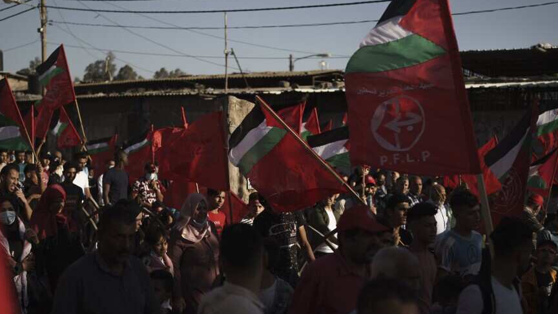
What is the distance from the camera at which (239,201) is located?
9.91 metres

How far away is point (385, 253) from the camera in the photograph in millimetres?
4093

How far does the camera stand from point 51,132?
102 ft

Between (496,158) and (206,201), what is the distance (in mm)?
3121

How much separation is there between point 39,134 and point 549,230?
9640 millimetres

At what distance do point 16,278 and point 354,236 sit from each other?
3.53 meters

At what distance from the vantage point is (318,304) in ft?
14.4

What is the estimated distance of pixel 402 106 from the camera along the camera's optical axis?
18.5 ft

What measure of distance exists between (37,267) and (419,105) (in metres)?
3.87

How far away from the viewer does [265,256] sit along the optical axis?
5335 mm

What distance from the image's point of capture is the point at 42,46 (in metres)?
31.9

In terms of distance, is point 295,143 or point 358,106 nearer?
point 358,106

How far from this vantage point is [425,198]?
43.1 ft

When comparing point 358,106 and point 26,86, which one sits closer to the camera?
point 358,106

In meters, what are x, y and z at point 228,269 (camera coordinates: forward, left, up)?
(3.70, 0.25, -0.55)

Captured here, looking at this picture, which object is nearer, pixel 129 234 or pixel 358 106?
pixel 129 234

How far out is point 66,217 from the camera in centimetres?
819

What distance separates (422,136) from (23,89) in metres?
38.4

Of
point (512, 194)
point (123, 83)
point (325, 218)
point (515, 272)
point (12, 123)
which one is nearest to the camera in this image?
point (515, 272)

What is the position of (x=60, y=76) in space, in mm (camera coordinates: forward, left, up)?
(13838, 3958, 1454)

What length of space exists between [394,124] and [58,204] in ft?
13.3

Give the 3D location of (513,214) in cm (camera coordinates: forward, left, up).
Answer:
(711, -220, -54)

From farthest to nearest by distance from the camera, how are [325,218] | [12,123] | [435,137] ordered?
[12,123] > [325,218] > [435,137]
